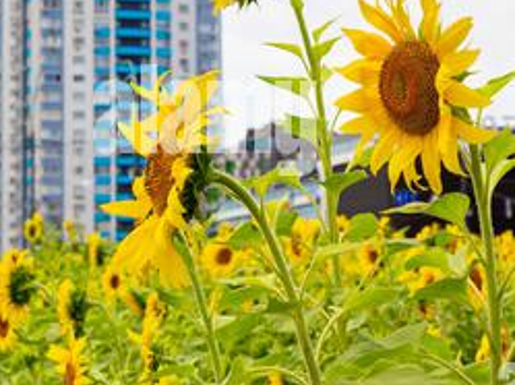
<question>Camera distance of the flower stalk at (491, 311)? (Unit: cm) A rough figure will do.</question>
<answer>I'd say 244 cm.</answer>
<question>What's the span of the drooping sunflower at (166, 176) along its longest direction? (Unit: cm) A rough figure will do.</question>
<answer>Maybe 25 cm.</answer>
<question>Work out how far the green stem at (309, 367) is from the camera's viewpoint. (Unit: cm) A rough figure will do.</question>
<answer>It's 224 cm away.</answer>
